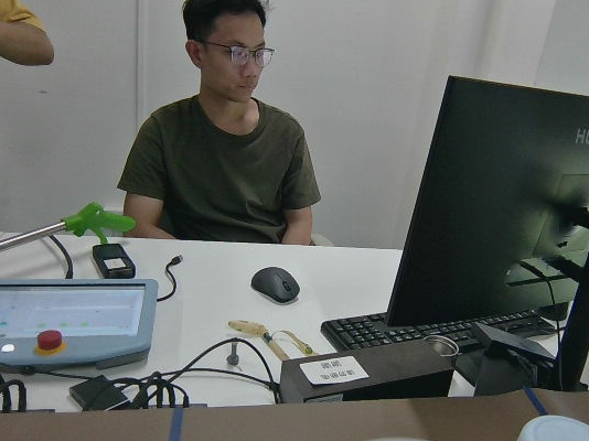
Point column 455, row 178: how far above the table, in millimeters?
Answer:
237mm
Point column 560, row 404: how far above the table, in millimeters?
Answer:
0mm
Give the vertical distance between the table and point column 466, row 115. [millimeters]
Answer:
309mm
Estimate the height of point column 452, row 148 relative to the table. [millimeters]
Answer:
272mm
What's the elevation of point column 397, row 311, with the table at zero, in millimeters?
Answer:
58mm
